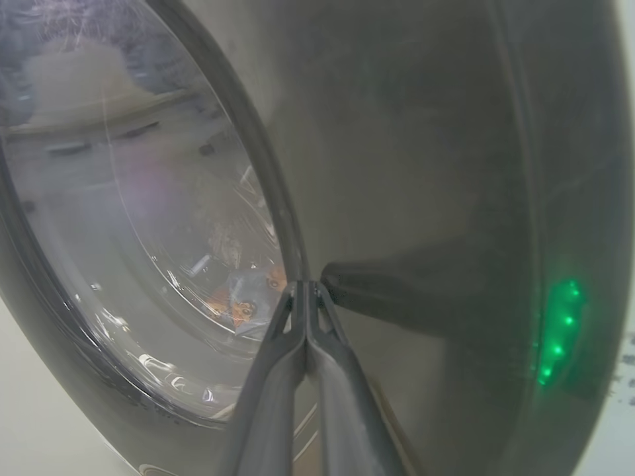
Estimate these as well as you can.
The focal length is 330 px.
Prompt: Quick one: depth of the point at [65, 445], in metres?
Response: 0.539 m

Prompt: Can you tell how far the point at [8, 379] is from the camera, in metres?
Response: 0.648 m

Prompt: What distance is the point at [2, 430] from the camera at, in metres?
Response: 0.567 m

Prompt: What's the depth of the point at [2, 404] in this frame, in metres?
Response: 0.608 m

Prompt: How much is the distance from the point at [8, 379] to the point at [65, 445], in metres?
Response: 0.260 m

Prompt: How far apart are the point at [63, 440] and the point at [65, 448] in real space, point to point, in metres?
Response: 0.022 m

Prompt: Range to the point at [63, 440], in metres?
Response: 0.548 m

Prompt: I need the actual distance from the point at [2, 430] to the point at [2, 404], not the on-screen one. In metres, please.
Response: 0.064 m

